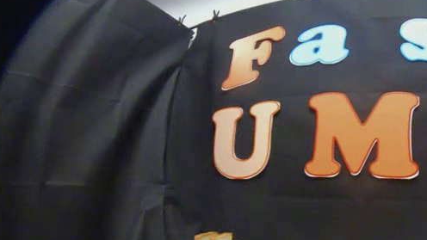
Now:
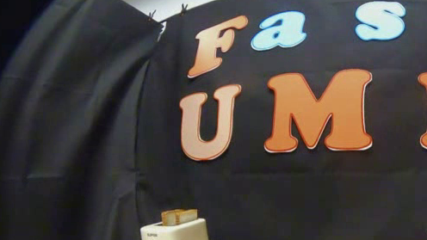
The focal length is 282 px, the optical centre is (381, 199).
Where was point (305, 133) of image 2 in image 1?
[348, 158]
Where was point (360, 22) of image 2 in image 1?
[405, 41]
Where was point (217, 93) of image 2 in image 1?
[254, 109]
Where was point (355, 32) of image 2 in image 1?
[399, 51]
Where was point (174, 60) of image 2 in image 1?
[206, 70]
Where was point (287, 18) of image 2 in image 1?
[328, 32]
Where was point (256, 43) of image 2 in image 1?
[295, 57]
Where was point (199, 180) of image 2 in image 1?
[233, 199]
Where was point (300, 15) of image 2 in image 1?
[340, 30]
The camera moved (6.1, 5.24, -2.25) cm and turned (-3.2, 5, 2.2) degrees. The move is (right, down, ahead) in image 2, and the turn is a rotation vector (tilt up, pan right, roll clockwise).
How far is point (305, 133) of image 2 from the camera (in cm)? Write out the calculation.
Same point in image 1: (348, 158)
Lens distortion: too large to triangulate
Estimated depth: about 84.0 cm
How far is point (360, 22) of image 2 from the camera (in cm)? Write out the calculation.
Same point in image 1: (405, 41)
Lens distortion: too large to triangulate
Estimated depth: about 81.8 cm
